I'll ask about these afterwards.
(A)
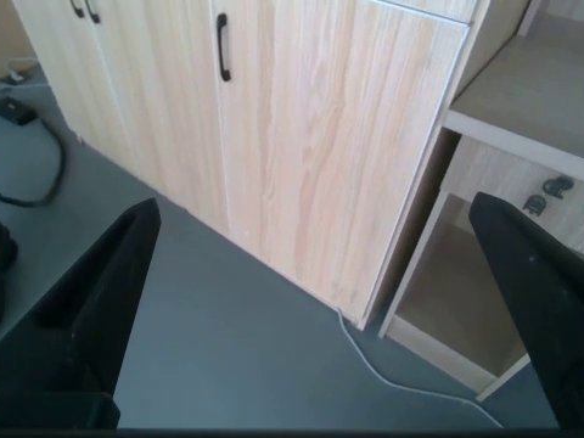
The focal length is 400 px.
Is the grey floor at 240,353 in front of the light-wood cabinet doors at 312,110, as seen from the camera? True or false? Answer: false
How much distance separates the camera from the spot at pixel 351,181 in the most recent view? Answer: Depth: 30 inches.
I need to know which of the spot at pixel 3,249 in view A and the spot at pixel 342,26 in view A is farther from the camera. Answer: The spot at pixel 3,249 in view A is farther.
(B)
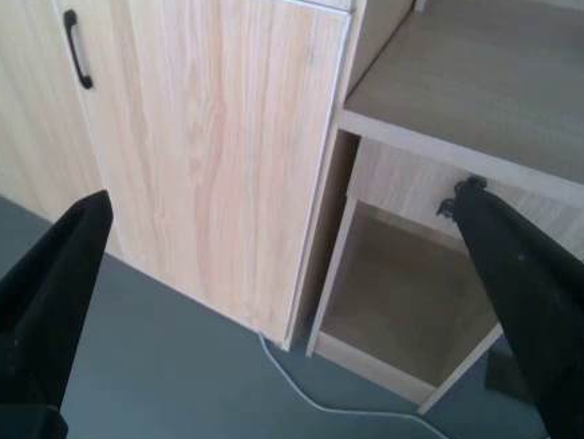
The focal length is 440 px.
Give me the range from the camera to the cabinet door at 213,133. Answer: 26 inches, roughly.
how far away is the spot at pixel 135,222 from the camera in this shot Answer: Maybe 36 inches.
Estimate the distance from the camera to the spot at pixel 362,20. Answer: The spot at pixel 362,20 sits about 19 inches away.
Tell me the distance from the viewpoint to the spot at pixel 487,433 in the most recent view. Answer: Around 40 inches.
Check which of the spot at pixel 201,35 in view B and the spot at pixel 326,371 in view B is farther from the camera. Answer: That would be the spot at pixel 326,371 in view B.
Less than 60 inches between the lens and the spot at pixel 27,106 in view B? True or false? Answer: true
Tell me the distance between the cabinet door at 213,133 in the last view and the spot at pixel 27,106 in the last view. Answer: Approximately 17 inches.
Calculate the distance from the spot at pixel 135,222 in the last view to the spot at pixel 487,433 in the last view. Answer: I'd say 35 inches.
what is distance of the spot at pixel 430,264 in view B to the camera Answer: It's about 44 inches away.
